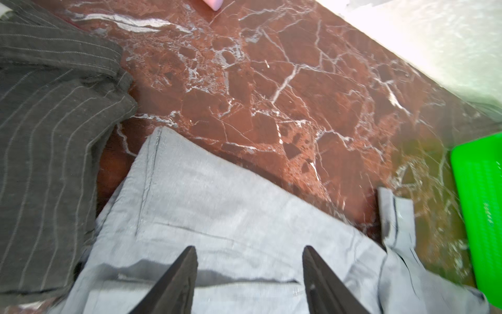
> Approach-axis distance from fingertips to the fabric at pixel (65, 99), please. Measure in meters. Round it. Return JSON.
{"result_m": 0.08}
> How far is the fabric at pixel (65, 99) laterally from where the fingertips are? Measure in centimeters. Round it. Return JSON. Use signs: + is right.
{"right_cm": -14}
